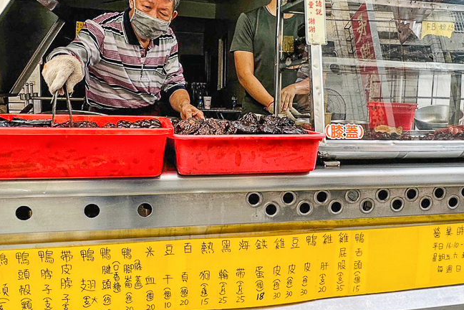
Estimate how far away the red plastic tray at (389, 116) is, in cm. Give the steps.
Endpoints: (368, 113), (414, 116)
Actual span ≈ 19.7 cm
Apparent span = √((414 − 368)² + (116 − 113)²) = 46 px
Focal length ≈ 350 px
Distance from the camera = focal length × actual span / apparent span = 350 × 19.7 / 46 = 149.9 cm
